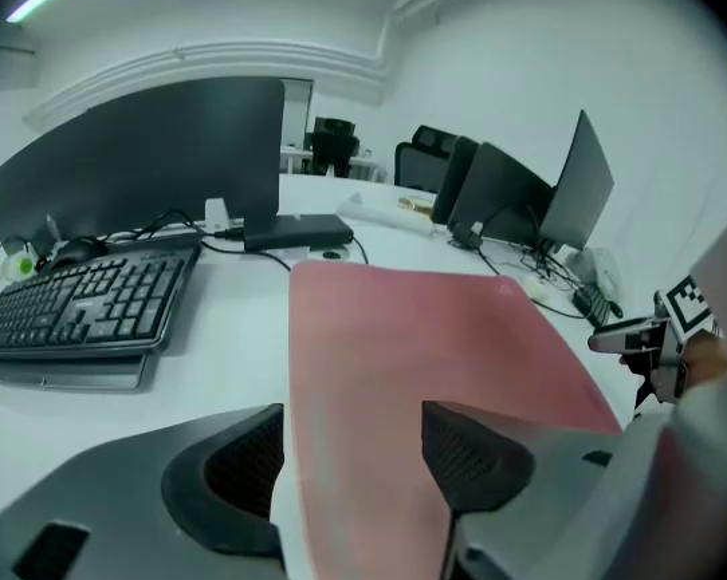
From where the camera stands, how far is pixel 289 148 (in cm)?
237.3

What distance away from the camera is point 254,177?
295 millimetres

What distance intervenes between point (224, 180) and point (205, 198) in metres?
0.05

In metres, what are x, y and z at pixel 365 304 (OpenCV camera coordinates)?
(0.003, 0.018, 0.242)

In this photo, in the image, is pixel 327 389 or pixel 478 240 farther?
pixel 478 240

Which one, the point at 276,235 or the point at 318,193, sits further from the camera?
the point at 318,193

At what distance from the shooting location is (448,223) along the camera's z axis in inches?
19.32

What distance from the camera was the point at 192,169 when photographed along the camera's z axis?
0.801ft

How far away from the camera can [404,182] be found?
1.30 m

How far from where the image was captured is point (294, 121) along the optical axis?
239.6cm

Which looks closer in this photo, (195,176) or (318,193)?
(195,176)

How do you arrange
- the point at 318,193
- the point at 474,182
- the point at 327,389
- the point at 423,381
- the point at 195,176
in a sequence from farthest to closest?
the point at 318,193 → the point at 474,182 → the point at 195,176 → the point at 423,381 → the point at 327,389

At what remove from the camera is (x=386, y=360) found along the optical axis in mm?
188

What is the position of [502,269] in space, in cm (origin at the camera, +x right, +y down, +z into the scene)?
(33.8, -5.3, 44.3)

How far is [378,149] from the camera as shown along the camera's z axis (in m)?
2.81

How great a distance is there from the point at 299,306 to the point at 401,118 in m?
3.08

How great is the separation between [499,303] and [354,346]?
277mm

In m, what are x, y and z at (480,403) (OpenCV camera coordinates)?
(0.118, 0.112, 0.168)

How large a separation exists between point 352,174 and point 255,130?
2952 millimetres

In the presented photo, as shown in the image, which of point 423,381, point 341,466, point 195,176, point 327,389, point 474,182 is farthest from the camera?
point 474,182

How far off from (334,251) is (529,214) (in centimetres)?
66.1

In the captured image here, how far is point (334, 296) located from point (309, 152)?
2812 mm

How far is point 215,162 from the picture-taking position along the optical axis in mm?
255
